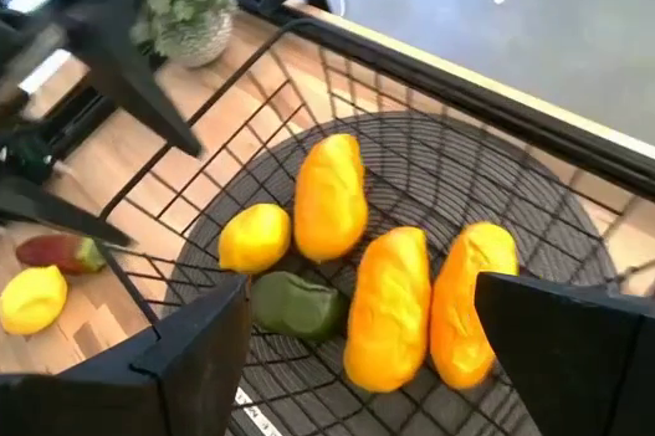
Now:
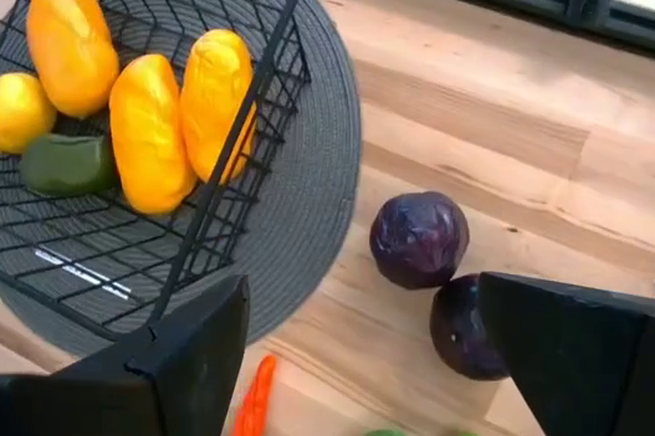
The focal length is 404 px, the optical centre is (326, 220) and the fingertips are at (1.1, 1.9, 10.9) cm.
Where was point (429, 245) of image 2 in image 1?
out of view
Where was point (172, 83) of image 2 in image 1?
[426, 264]
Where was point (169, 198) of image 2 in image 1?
[393, 382]
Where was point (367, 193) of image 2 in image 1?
out of view
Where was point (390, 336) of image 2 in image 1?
out of view
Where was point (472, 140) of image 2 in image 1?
out of view
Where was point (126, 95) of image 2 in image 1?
[382, 262]
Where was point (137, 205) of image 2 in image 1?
[353, 375]
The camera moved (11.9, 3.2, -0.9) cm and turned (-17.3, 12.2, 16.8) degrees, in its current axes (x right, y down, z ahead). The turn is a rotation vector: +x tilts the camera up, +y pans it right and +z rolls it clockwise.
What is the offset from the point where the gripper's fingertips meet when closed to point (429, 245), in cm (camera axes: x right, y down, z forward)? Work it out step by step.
Same point in image 1: out of view, so can't triangulate
Depth ≈ 24.7 cm
Right of the camera = (x - centre x) × depth / focal length = (429 - 326) × 24.7 / 404 = 6.3 cm
Down from the camera = (y - centre y) × depth / focal length = (245 - 220) × 24.7 / 404 = 1.5 cm
From the fingertips = (right, down, depth) - fingertips = (6.3, 1.5, 24.7) - (1.1, 1.9, 10.9) = (5.2, -0.4, 13.8) cm
Would the fingertips close on that exact spot? no
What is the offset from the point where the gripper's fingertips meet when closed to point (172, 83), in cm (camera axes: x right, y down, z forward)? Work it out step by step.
Same point in image 1: (426, 264)
Lens distortion: small
Without the rotation = (426, 264) rotated by (17.3, -12.2, -16.8) degrees = (330, 124)
Parallax in x = 330 - 172 = 158 px
Pixels from centre = 330 - 326 = 4 px
Depth = (focal length × move right - pixels from centre × move ahead) / parallax = (404 × 11.9 - 4 × (-0.9)) / 158 = (4807.6 - (-3.6)) / 158 = 4811.2 / 158 = 30.5 cm
Right of the camera = (x - centre x) × depth / focal length = (172 - 326) × 30.5 / 404 = -11.6 cm
Down from the camera = (y - centre y) × depth / focal length = (83 - 220) × 30.5 / 404 = -10.3 cm
From the fingertips = (right, down, depth) - fingertips = (-11.6, -10.3, 30.5) - (1.1, 1.9, 10.9) = (-12.7, -12.2, 19.6) cm
Would the fingertips close on that exact spot? no
